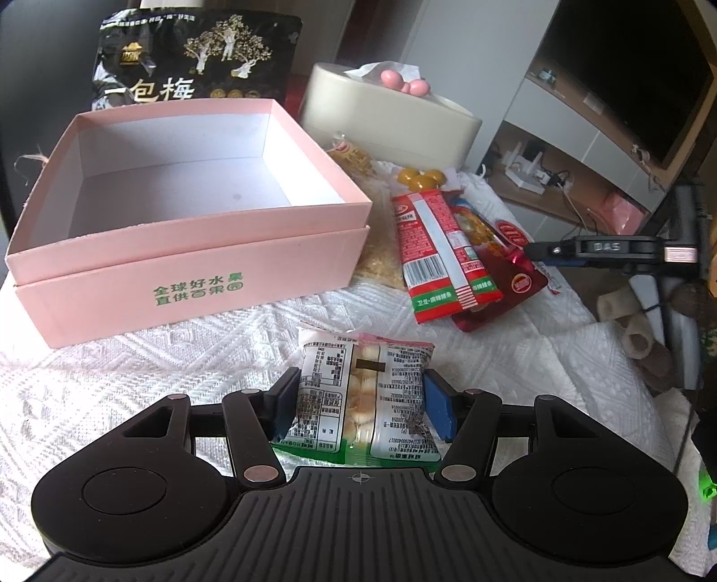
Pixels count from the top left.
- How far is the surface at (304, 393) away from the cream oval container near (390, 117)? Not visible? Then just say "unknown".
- about 341 mm
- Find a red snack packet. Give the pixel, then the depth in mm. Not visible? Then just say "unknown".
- (442, 250), 247 mm
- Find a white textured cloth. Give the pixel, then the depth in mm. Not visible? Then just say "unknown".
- (112, 381), 125 mm
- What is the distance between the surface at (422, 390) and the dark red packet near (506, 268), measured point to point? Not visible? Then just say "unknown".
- about 165 mm
